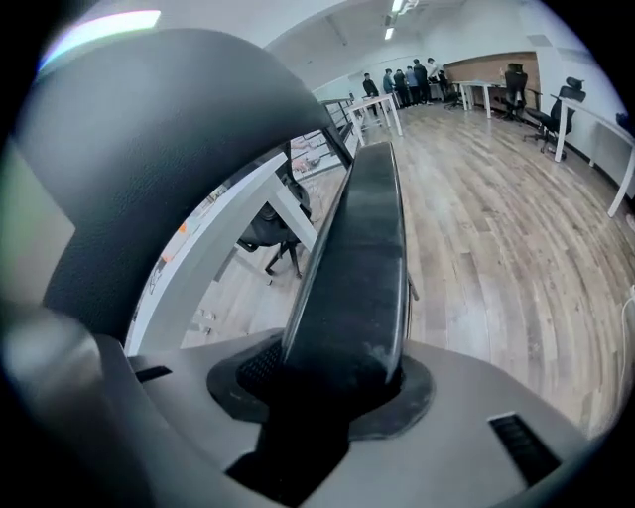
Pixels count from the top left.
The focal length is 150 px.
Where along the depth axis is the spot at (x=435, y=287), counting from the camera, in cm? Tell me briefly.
The z-distance from the camera to the spot at (x=435, y=287) is 64.1 centimeters.
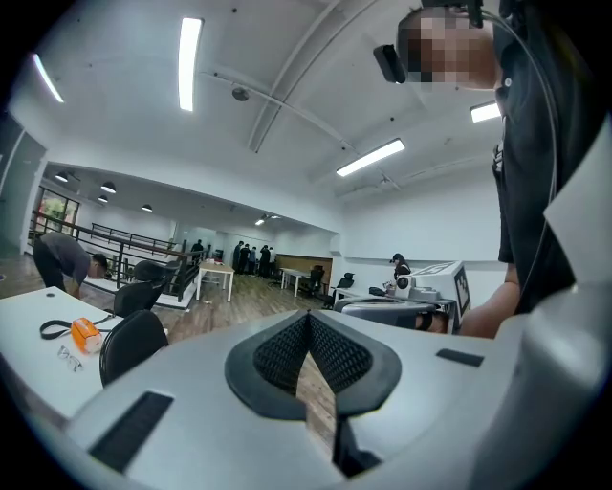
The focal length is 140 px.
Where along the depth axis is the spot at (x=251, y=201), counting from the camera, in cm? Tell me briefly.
The z-distance from the camera to the spot at (x=251, y=201) is 278.1 centimeters.
